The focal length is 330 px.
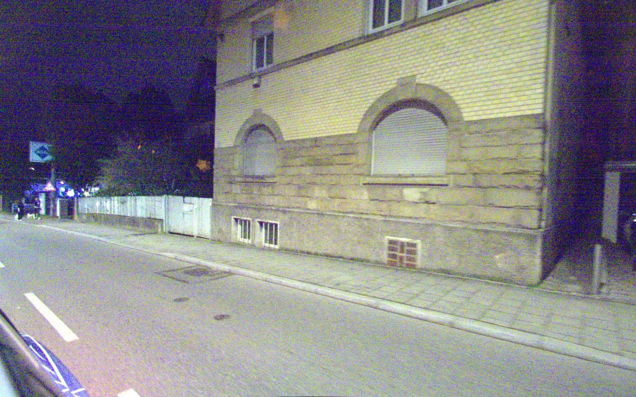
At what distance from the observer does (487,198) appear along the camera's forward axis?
5.59 meters

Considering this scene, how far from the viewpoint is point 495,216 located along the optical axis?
549 centimetres

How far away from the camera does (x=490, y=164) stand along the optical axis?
5554mm

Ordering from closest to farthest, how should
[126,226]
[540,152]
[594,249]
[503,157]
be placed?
1. [540,152]
2. [503,157]
3. [594,249]
4. [126,226]

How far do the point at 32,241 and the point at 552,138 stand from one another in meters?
15.9

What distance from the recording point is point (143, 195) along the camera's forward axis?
1616 cm

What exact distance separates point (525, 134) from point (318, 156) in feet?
14.1

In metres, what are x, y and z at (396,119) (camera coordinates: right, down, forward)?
(1.75, -1.58, 6.92)

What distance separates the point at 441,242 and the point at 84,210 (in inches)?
878

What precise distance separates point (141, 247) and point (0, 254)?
3715mm

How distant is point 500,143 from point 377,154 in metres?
2.46

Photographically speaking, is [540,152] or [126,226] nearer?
[540,152]

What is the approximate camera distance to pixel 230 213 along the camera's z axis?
10384 mm

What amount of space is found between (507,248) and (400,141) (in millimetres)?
2793

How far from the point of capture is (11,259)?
832cm

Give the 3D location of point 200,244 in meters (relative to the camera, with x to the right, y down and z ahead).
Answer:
(-3.58, 1.45, 10.46)

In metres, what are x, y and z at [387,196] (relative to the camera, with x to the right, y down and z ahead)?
(1.53, -0.01, 6.82)

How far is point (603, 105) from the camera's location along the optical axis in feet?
56.7

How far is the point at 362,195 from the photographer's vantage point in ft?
23.7

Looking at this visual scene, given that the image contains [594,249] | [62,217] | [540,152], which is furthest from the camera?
[62,217]

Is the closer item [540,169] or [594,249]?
[540,169]

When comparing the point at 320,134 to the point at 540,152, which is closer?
the point at 540,152

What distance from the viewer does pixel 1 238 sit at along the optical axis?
13492 mm
